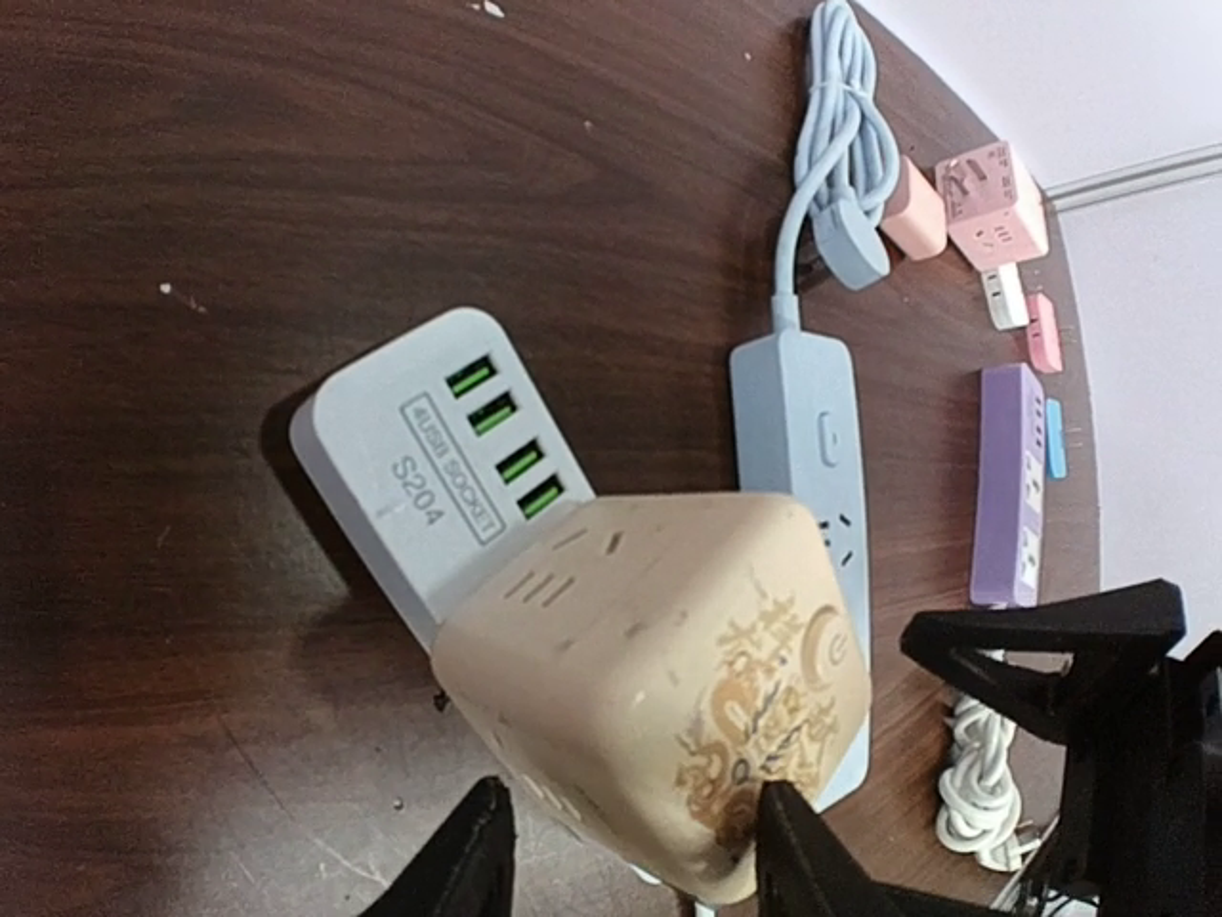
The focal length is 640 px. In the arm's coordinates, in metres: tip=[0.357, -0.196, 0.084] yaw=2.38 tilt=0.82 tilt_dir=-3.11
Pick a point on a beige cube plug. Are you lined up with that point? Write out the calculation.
Beige cube plug: at (659, 660)
Going straight down, the gripper lands at: (634, 809)
Error right in the image: about -0.006 m (as if seen from straight overhead; perspective puts the point's pixel right of the landing spot)
Error up in the image: about 0.027 m
Image right, in the arm's axes = (cos(yaw), sin(yaw)) = (cos(2.38), sin(2.38)) = (-0.724, 0.690)
Image up, in the arm's axes = (-sin(yaw), cos(yaw)) = (-0.690, -0.724)
Move = error right * image right + error up * image up = -0.006 * (-0.724, 0.690) + 0.027 * (-0.690, -0.724) = (-0.014, -0.024) m
Target = tip + move = (0.357, -0.196) + (-0.014, -0.024) = (0.343, -0.220) m
Distance to move = sqrt((-0.014)^2 + (-0.024)^2) = 0.028 m
Lined up (within 0.02 m)? 0.028 >= 0.02, so no
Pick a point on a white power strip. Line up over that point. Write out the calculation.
White power strip: at (430, 444)
Going straight down, the gripper lands at: (634, 809)
Error right in the image: about -0.018 m
Error up in the image: about 0.063 m
Image right, in the arm's axes = (cos(yaw), sin(yaw)) = (cos(2.38), sin(2.38)) = (-0.724, 0.690)
Image up, in the arm's axes = (-sin(yaw), cos(yaw)) = (-0.690, -0.724)
Move = error right * image right + error up * image up = -0.018 * (-0.724, 0.690) + 0.063 * (-0.690, -0.724) = (-0.030, -0.058) m
Target = tip + move = (0.357, -0.196) + (-0.030, -0.058) = (0.327, -0.254) m
Distance to move = sqrt((-0.030)^2 + (-0.058)^2) = 0.065 m
Lined up before the move (within 0.02 m)? 0.065 >= 0.02, so no
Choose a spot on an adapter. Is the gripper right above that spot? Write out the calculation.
Adapter: at (1007, 497)
Going straight down, the gripper lands at: (634, 809)
Error right in the image: about 0.333 m
Error up in the image: about 0.072 m
Image right, in the arm's axes = (cos(yaw), sin(yaw)) = (cos(2.38), sin(2.38)) = (-0.724, 0.690)
Image up, in the arm's axes = (-sin(yaw), cos(yaw)) = (-0.690, -0.724)
Move = error right * image right + error up * image up = 0.333 * (-0.724, 0.690) + 0.072 * (-0.690, -0.724) = (-0.291, 0.178) m
Target = tip + move = (0.357, -0.196) + (-0.291, 0.178) = (0.066, -0.018) m
Distance to move = sqrt((-0.291)^2 + 0.178^2) = 0.341 m
Lined up (within 0.02 m)? 0.341 >= 0.02, so no
